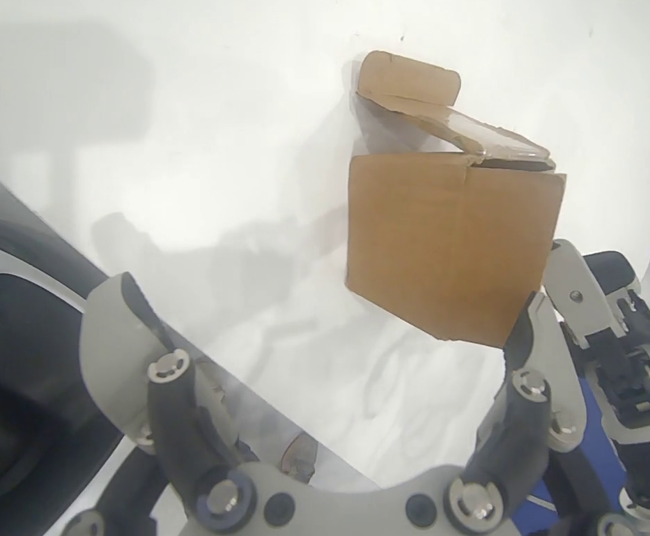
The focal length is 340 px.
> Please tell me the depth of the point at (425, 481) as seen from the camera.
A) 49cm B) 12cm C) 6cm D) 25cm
C)
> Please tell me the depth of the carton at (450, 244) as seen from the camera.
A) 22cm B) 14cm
B)
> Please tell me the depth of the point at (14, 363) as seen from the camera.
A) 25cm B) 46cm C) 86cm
B)
